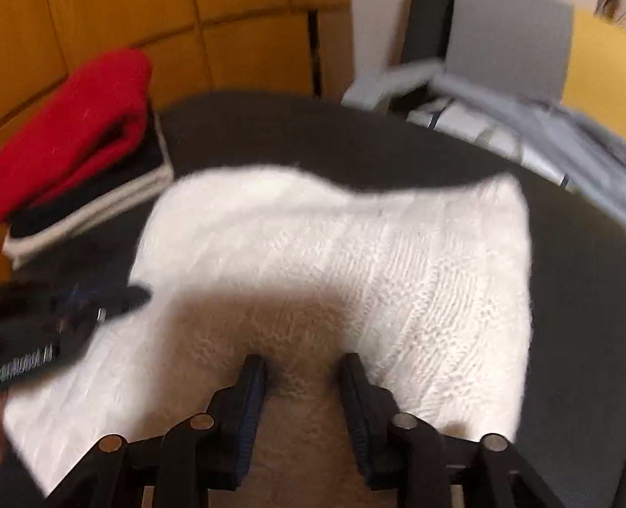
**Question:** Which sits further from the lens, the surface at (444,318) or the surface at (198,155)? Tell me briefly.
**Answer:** The surface at (198,155) is deeper.

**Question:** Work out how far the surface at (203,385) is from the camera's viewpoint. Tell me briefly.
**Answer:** 10.9 centimetres, roughly.

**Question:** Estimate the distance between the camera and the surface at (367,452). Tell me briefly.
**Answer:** Close to 6.6 centimetres.

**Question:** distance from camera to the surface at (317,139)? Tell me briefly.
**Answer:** Maybe 35.6 centimetres.

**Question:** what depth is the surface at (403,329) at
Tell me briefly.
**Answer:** About 11.5 centimetres.

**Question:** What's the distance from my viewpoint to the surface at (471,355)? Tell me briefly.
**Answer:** Maybe 10.7 centimetres.

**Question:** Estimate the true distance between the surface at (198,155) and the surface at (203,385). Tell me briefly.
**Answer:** 32.8 centimetres

